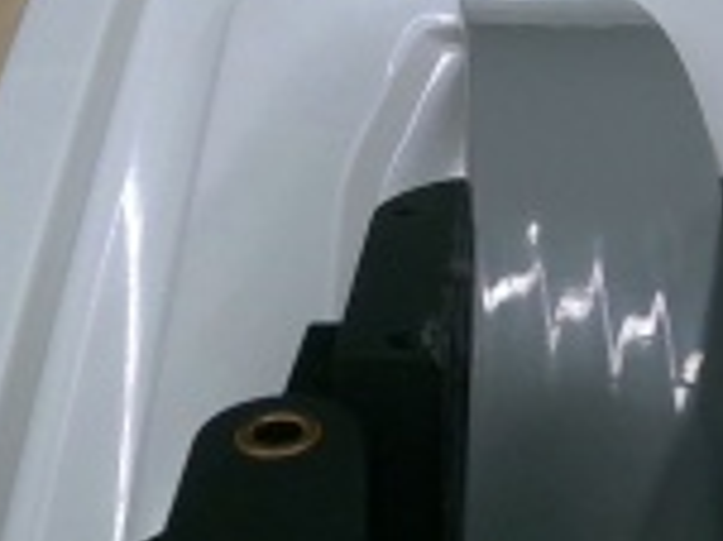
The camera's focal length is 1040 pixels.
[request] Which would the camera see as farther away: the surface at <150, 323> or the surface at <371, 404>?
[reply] Probably the surface at <150, 323>.
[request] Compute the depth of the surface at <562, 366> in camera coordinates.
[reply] Somewhere near 8.8 cm.
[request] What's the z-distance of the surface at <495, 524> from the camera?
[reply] The surface at <495, 524> sits about 8.4 cm away.
